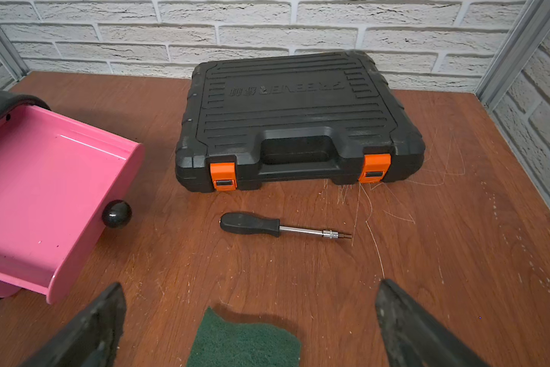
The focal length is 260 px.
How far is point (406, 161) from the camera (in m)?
0.38
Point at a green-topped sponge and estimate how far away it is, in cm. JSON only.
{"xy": [242, 349], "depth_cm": 27.3}
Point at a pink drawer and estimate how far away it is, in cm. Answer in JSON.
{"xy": [14, 193], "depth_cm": 29.3}
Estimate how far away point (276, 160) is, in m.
0.41
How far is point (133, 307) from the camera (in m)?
0.32
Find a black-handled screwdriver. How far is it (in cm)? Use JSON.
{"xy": [279, 228], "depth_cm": 36.8}
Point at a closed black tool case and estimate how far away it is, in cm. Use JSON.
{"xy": [295, 121], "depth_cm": 41.1}
